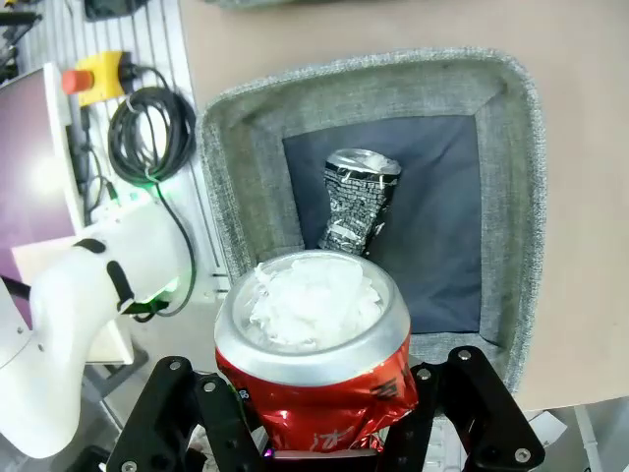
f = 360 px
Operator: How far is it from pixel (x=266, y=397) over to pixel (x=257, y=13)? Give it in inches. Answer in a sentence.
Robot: Going straight from pixel (x=266, y=397) to pixel (x=257, y=13) covers 11.8 inches.
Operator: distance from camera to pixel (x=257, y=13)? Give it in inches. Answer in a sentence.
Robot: By my estimate, pixel (x=257, y=13) is 10.4 inches from the camera.
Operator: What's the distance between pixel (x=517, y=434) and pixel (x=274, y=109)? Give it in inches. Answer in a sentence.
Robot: A straight line from pixel (x=517, y=434) to pixel (x=274, y=109) would be 10.8 inches long.
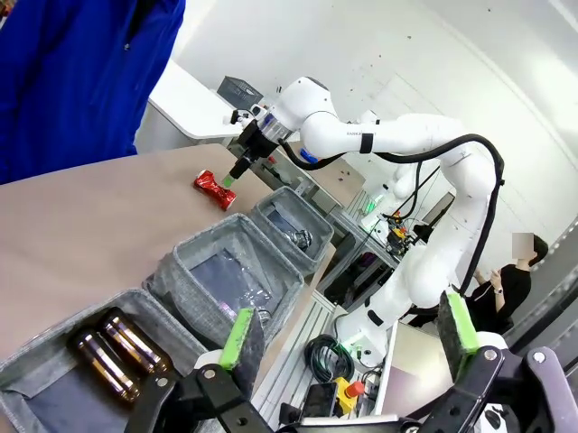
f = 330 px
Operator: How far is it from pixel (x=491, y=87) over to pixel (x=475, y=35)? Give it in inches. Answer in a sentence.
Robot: Going straight from pixel (x=491, y=87) to pixel (x=475, y=35) covers 20.9 inches.
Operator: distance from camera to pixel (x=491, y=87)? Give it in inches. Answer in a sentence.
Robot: By my estimate, pixel (x=491, y=87) is 97.8 inches from the camera.
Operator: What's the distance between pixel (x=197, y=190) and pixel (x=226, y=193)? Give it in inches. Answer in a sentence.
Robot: A straight line from pixel (x=197, y=190) to pixel (x=226, y=193) would be 3.2 inches long.
